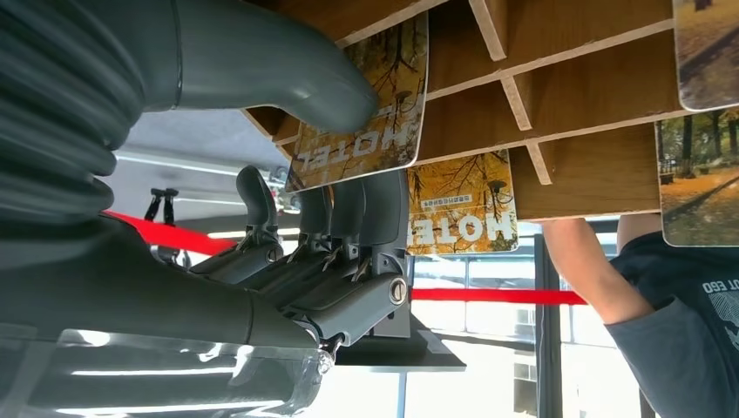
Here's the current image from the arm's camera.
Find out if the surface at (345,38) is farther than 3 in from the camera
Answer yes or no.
yes
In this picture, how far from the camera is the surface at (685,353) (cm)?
46.8 cm
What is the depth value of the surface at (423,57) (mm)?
114 mm
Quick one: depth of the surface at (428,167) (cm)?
16.2 cm
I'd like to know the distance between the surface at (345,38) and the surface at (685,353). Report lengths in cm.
58.6 cm
